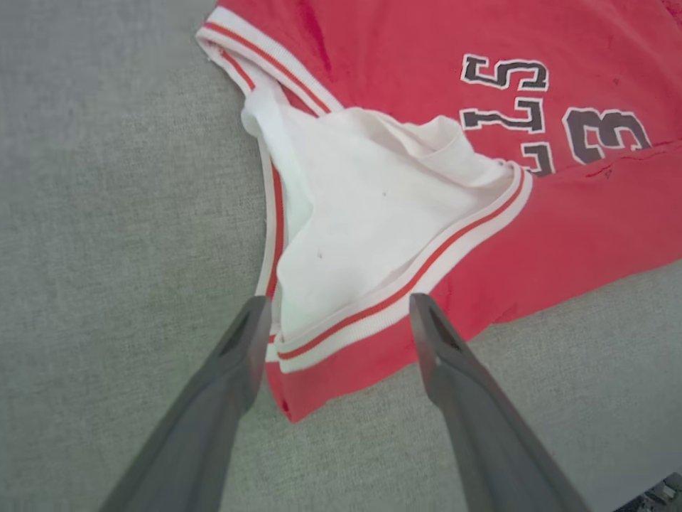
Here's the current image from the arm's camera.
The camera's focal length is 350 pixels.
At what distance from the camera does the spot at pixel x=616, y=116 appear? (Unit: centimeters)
It's 25.6 cm away.
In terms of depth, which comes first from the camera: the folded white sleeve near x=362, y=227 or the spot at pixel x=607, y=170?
Should be the folded white sleeve near x=362, y=227.
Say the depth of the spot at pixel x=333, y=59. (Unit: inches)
The spot at pixel x=333, y=59 sits about 7.7 in away.
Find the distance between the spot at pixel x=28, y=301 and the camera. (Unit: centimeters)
About 15.6 cm.
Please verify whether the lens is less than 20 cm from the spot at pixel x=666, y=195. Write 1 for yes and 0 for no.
0
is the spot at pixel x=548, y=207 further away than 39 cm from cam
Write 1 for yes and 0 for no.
0
